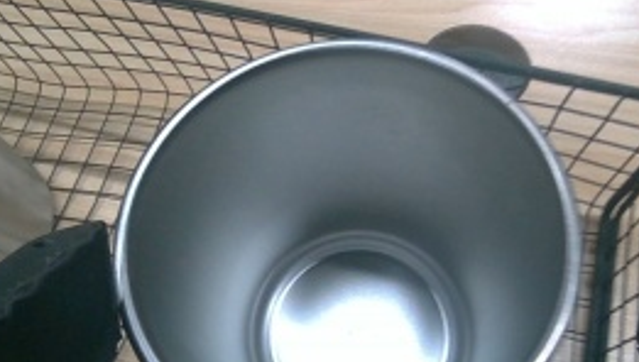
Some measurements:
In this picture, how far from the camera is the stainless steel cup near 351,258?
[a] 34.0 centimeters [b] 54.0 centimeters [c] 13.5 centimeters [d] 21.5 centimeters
c
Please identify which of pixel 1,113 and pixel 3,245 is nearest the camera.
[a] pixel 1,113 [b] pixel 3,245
b
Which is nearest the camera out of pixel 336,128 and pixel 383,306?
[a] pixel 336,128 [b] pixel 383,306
a
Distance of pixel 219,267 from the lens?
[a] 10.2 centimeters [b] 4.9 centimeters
a
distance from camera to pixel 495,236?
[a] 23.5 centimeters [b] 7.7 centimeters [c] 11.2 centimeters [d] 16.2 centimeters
c
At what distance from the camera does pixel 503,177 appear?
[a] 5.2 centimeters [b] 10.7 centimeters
b
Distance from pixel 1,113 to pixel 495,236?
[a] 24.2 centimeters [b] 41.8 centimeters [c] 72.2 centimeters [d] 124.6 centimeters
a
